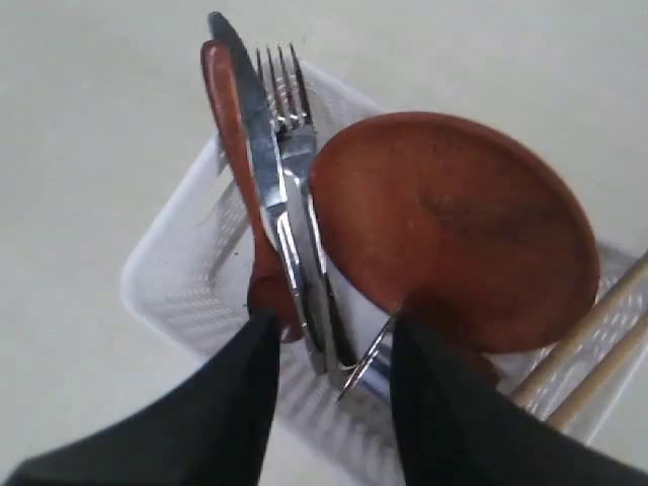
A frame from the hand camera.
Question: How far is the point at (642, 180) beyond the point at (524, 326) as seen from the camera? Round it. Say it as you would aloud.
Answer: Seven centimetres.

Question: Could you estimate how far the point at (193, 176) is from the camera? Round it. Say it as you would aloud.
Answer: Twenty-six centimetres.

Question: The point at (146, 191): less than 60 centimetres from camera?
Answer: Yep.

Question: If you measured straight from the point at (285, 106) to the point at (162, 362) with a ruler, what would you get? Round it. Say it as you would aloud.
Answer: Nineteen centimetres.

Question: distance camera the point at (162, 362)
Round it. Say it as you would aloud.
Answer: Thirty-two centimetres.

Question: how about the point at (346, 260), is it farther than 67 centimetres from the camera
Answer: Nope.

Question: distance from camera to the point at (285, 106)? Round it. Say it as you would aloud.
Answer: Twenty-five centimetres.

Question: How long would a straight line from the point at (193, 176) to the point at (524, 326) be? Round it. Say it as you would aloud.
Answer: Eighteen centimetres.

